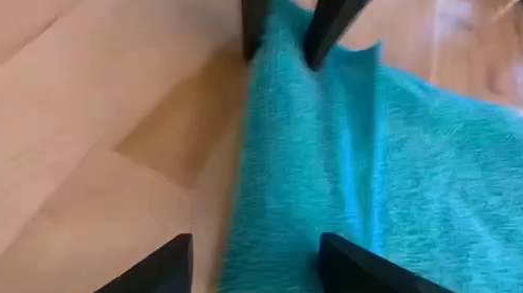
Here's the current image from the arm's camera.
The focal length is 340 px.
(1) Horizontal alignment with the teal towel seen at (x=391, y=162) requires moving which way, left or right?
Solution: Right.
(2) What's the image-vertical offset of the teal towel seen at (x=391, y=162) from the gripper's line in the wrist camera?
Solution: Should be 1.4 cm up.
